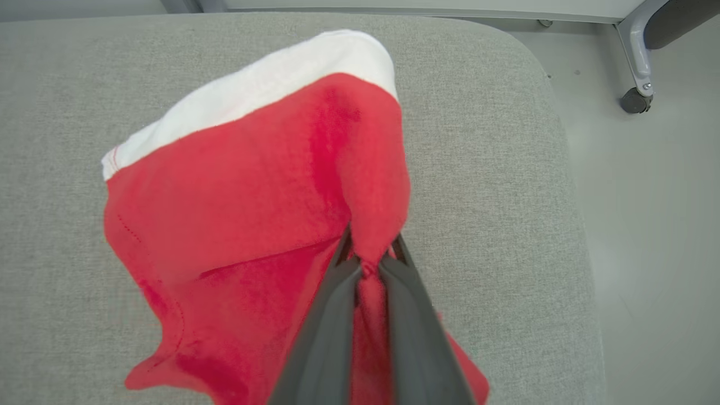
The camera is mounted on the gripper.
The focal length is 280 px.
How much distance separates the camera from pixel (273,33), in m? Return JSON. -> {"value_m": 0.18}
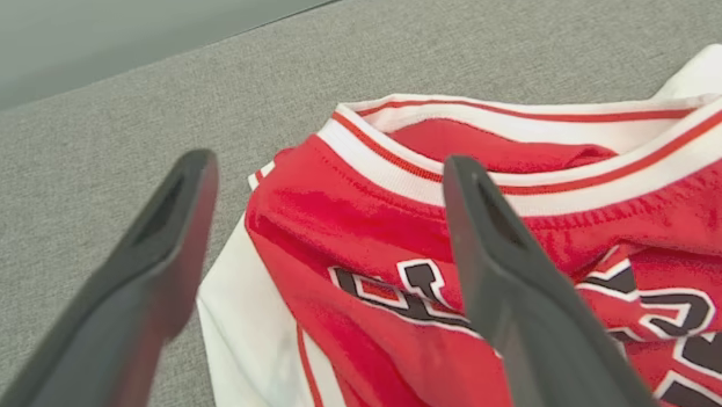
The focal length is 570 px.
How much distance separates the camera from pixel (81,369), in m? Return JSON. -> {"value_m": 0.06}
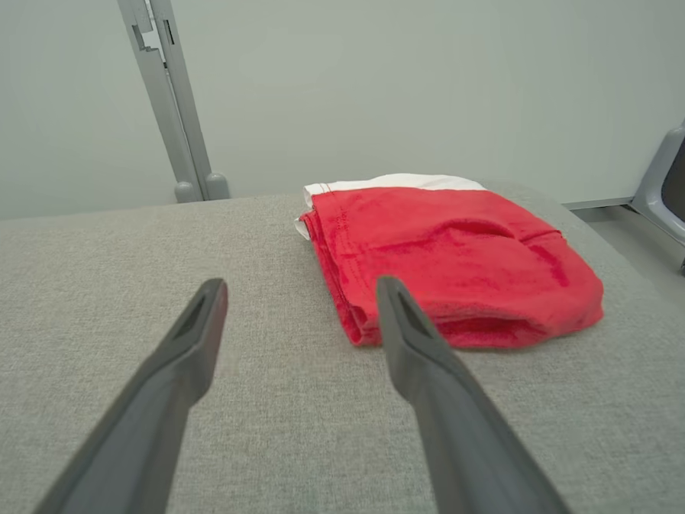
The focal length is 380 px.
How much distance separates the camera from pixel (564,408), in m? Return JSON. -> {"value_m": 0.21}
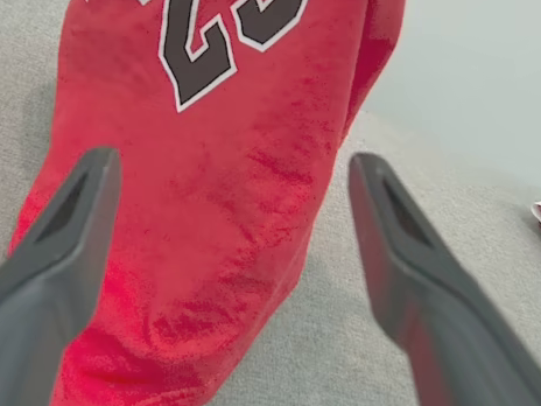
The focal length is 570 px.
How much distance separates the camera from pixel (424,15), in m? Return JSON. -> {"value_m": 0.87}
